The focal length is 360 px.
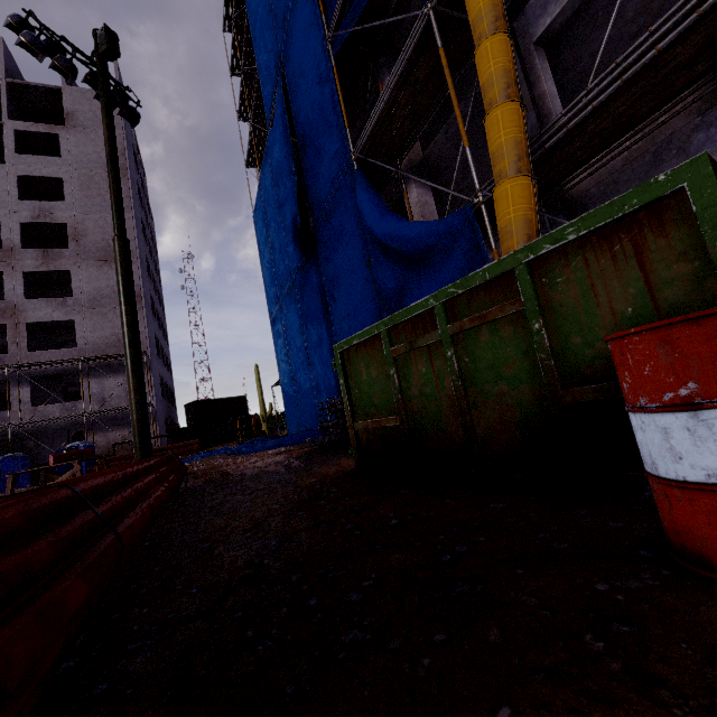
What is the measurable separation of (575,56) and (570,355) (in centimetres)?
937

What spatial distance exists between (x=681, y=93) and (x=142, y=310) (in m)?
32.7

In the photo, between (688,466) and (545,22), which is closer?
(688,466)

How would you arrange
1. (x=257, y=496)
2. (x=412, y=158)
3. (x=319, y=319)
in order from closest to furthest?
(x=257, y=496) < (x=412, y=158) < (x=319, y=319)

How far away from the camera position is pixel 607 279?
2.14 metres

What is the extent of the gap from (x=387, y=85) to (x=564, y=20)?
360cm

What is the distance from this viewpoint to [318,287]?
14430 mm

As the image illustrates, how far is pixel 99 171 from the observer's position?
3006 cm

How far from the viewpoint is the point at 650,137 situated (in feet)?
17.7

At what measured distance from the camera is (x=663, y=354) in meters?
1.31

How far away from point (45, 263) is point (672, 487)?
36.8 m

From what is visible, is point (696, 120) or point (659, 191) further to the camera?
point (696, 120)

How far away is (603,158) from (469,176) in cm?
652

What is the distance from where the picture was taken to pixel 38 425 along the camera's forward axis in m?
25.0

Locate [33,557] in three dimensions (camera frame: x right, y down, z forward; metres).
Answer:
(-1.08, 0.66, 1.18)

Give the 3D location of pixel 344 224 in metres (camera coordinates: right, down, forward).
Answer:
(-0.44, -4.24, 11.37)

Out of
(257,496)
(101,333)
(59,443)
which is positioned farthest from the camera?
(59,443)

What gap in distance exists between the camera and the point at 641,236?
78.6 inches

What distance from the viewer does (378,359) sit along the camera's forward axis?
3998 millimetres

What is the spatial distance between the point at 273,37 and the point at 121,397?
25097 millimetres

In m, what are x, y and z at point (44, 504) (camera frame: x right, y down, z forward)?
(-1.30, 0.61, 1.49)

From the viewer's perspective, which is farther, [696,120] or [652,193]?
[696,120]

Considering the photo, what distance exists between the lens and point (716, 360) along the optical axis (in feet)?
3.98
